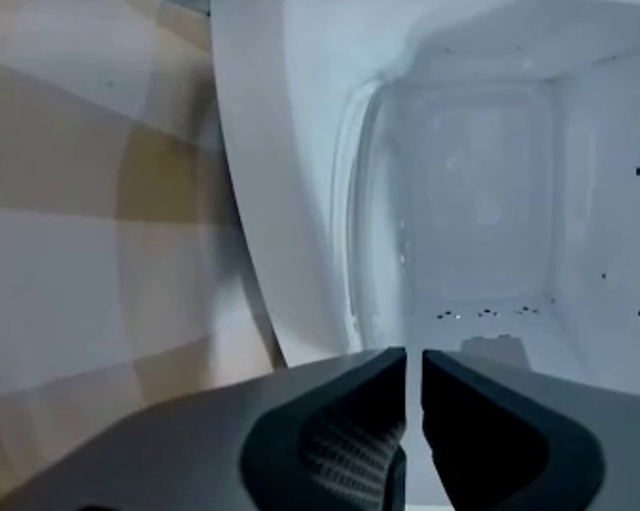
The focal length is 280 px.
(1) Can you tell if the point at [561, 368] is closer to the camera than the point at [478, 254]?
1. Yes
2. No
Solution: 1.
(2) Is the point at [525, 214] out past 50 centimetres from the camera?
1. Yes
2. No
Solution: 2.
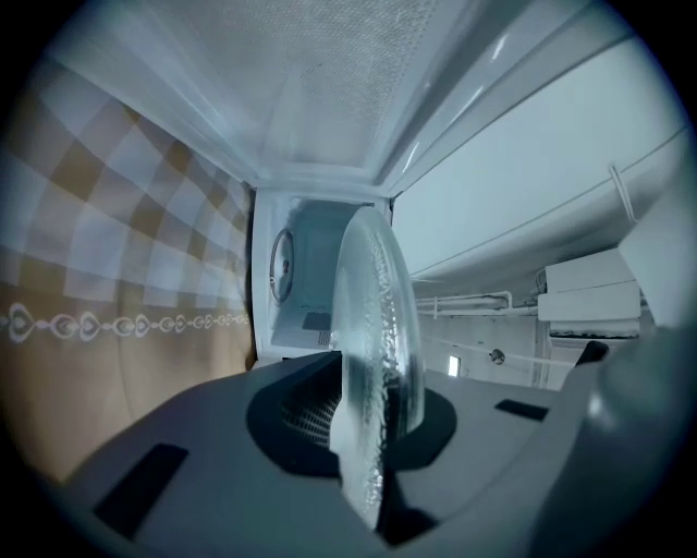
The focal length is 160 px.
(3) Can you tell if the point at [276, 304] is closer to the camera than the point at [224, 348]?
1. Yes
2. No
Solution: 2.
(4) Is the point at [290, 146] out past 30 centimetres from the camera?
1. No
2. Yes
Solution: 1.
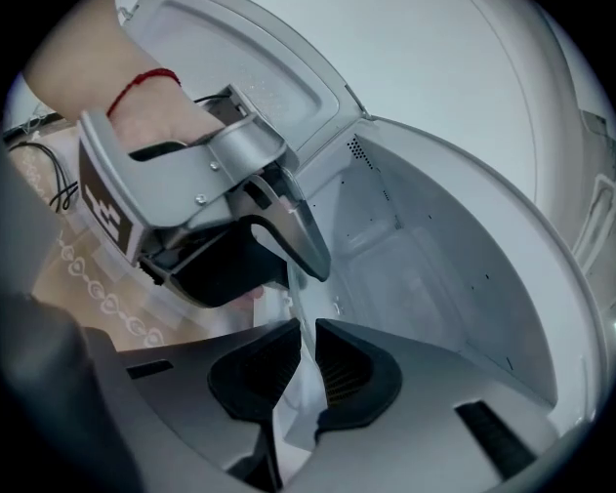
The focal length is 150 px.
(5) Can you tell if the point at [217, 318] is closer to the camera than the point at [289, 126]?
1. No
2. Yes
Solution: 2.
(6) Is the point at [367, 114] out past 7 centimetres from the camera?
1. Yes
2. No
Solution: 1.
